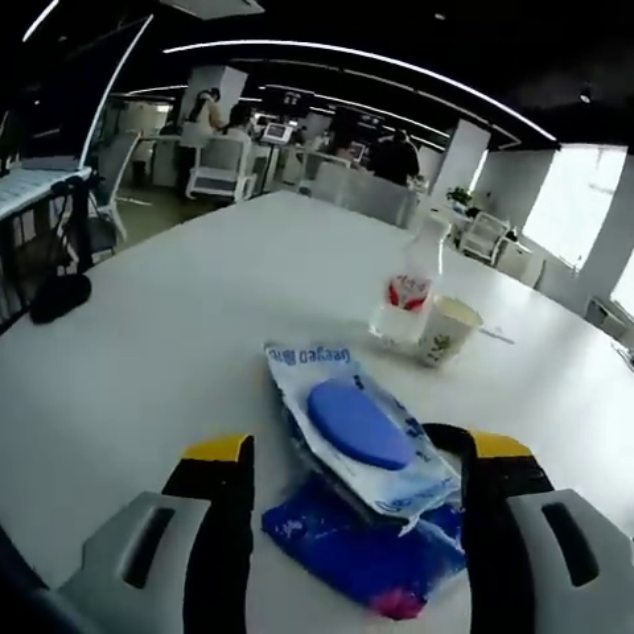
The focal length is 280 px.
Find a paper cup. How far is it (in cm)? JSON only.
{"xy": [449, 332], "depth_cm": 32.4}
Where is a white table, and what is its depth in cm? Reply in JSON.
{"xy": [127, 344], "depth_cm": 21.6}
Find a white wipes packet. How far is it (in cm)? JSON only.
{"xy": [357, 425], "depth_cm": 20.6}
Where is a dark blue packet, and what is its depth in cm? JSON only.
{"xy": [370, 555], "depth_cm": 13.2}
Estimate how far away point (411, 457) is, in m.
0.197
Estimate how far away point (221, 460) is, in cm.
8.0
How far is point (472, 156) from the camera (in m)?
4.609
